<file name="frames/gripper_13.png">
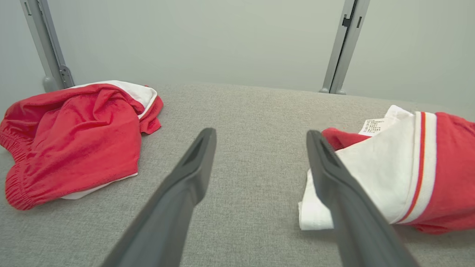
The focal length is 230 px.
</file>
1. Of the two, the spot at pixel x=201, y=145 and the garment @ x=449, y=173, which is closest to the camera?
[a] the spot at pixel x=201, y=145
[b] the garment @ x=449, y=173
a
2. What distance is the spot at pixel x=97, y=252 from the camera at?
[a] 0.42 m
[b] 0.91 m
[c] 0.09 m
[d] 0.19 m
d
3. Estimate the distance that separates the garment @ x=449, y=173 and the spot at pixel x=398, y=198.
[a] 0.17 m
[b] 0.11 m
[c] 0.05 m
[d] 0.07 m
c
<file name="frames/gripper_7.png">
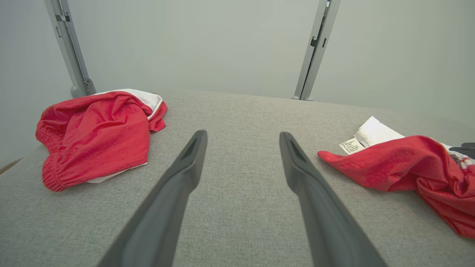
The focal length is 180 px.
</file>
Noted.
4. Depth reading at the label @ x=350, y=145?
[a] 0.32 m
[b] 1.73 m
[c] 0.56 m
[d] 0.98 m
a
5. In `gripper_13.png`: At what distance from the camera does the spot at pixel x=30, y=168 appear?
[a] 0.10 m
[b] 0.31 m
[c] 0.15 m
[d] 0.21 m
d
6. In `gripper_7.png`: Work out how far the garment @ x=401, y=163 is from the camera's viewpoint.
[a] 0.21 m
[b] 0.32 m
a
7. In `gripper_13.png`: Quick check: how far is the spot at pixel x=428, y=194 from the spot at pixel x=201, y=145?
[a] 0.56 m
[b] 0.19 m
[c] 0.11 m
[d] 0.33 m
b
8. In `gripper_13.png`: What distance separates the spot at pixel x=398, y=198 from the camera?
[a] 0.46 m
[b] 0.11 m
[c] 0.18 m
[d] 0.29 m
c
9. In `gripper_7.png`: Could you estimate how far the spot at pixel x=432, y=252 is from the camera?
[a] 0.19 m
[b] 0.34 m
a
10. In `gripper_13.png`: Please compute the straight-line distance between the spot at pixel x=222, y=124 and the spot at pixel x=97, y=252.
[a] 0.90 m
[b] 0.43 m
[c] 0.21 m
c
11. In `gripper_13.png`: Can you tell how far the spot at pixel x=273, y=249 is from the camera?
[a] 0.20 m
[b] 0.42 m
a
